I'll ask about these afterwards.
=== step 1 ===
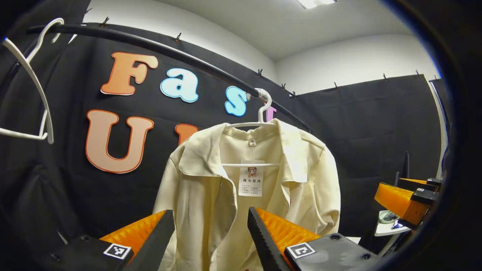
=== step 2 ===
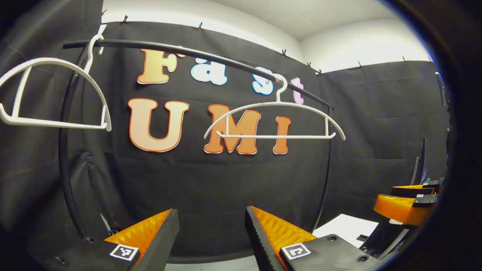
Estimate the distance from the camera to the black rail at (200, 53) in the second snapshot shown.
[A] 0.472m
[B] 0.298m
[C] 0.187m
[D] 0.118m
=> B
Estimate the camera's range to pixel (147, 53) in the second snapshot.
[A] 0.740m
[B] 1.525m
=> A
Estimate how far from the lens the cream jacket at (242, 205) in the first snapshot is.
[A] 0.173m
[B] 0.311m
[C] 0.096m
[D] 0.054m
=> B
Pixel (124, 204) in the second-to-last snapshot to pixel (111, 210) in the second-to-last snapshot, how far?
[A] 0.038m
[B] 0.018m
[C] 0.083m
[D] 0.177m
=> C
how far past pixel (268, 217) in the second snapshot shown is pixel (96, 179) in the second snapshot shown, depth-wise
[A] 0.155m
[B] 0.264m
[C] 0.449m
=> C
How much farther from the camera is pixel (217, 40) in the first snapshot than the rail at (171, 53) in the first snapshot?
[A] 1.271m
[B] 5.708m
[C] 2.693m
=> A
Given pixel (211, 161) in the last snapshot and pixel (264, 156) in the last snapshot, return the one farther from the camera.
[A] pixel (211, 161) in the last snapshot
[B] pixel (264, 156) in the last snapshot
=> B
